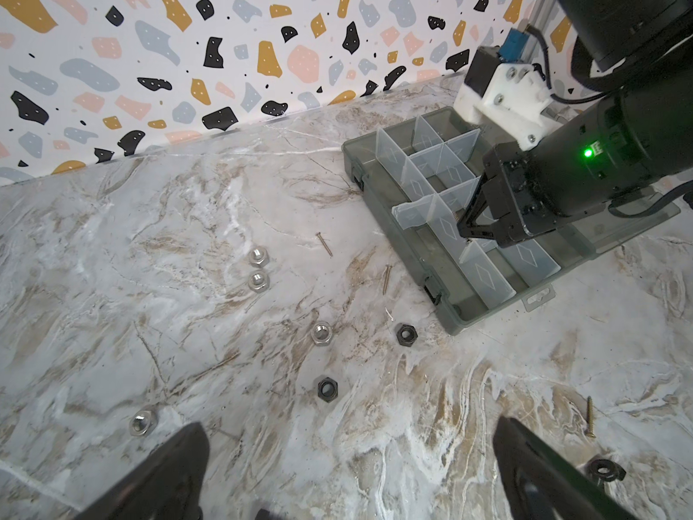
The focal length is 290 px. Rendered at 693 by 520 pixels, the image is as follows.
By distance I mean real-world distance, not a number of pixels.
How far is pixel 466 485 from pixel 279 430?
7.39 inches

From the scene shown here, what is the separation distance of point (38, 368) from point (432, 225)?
495 mm

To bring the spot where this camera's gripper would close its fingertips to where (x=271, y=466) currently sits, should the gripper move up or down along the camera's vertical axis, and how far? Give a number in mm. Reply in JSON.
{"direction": "down", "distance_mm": 132}

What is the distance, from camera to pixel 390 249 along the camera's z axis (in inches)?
15.75

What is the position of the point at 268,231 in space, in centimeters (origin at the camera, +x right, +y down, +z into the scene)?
(-11.0, -3.6, 41.9)

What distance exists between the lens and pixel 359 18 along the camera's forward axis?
512mm

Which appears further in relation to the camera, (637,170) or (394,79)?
(394,79)

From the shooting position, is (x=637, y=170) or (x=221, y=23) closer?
(x=637, y=170)

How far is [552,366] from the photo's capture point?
31.7 centimetres

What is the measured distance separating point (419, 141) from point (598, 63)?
329mm

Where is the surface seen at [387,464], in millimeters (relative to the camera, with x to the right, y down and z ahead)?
(40, 186, 275)

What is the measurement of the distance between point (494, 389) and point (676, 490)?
0.572 feet

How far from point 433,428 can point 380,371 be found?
0.241 feet

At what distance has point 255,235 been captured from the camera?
41.8 cm

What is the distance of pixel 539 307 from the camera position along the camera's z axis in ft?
1.155

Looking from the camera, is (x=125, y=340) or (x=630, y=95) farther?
(x=125, y=340)

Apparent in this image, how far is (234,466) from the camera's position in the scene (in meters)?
0.277

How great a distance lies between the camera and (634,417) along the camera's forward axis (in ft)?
0.948

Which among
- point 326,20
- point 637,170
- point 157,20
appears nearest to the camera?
point 637,170

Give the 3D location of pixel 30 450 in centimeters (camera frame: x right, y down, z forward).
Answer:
(-31.4, 17.7, 28.9)

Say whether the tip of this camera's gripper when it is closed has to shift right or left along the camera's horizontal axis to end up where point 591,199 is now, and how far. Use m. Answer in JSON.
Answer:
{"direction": "right", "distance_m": 0.157}

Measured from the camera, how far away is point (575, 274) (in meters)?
0.375

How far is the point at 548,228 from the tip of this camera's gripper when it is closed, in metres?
0.196

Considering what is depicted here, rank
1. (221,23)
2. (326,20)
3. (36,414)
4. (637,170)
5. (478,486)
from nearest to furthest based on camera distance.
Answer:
(637,170) → (478,486) → (36,414) → (221,23) → (326,20)

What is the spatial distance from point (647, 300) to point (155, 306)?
24.09 inches

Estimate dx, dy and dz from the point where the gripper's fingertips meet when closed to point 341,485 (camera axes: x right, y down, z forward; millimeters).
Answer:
(-6, 144, 176)

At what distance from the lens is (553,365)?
0.317 meters
